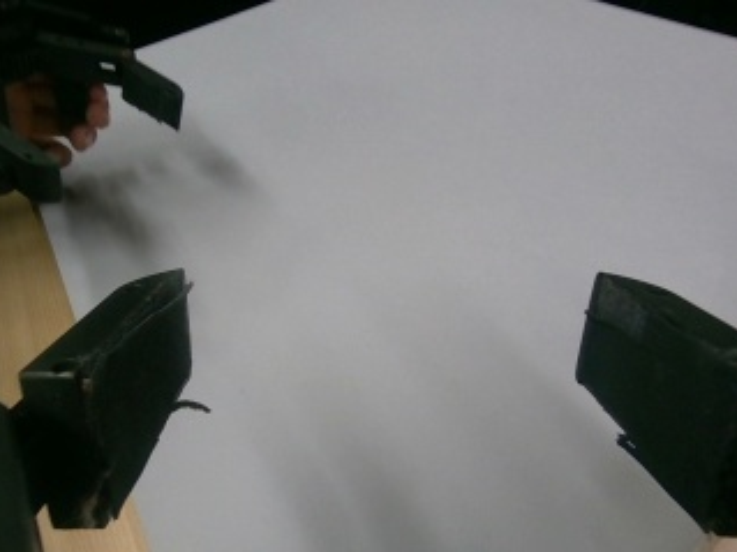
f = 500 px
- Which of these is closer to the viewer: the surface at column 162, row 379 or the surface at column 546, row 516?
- In the depth comparison of the surface at column 162, row 379 and the surface at column 546, row 516, the closer one is the surface at column 162, row 379.
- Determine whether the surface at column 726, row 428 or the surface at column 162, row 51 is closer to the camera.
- Measured from the camera, the closer of the surface at column 726, row 428 and the surface at column 162, row 51 is the surface at column 726, row 428.
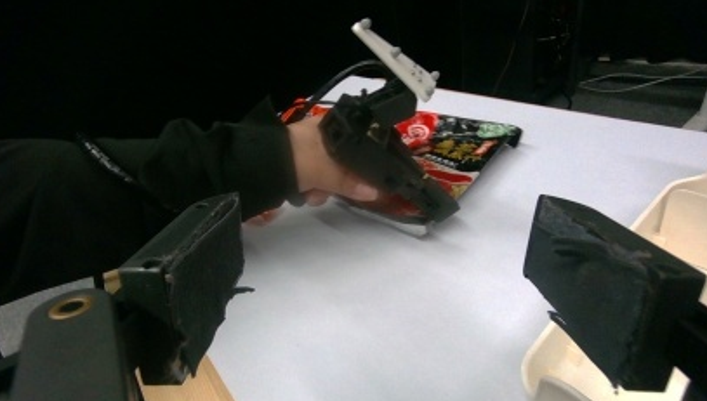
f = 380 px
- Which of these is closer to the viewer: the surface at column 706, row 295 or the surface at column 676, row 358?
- In the depth comparison of the surface at column 706, row 295 and the surface at column 676, row 358, the closer one is the surface at column 676, row 358.
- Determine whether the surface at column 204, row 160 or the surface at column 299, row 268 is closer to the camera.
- Measured from the camera, the closer of the surface at column 204, row 160 and the surface at column 299, row 268 is the surface at column 204, row 160.
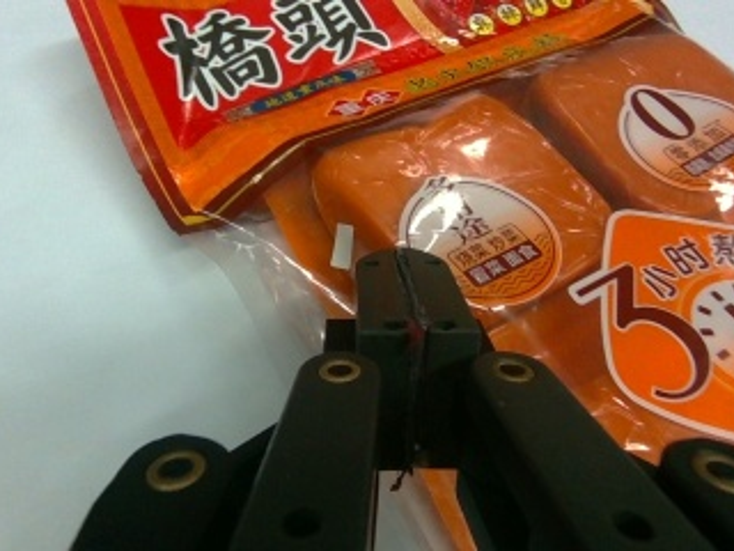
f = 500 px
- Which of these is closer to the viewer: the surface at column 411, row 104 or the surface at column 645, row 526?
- In the depth comparison of the surface at column 411, row 104 and the surface at column 645, row 526, the closer one is the surface at column 645, row 526.
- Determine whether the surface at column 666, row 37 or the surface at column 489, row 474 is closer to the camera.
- Measured from the camera, the closer of the surface at column 666, row 37 and the surface at column 489, row 474 is the surface at column 489, row 474.
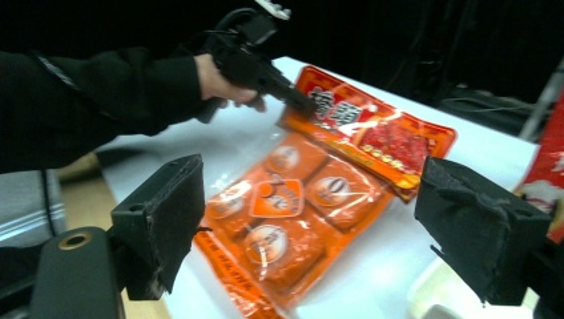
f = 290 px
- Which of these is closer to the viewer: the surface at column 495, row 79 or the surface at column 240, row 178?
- In the depth comparison of the surface at column 495, row 79 and the surface at column 240, row 178, the closer one is the surface at column 240, row 178.
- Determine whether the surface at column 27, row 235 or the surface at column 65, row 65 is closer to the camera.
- Measured from the camera, the closer of the surface at column 27, row 235 and the surface at column 65, row 65 is the surface at column 65, row 65.
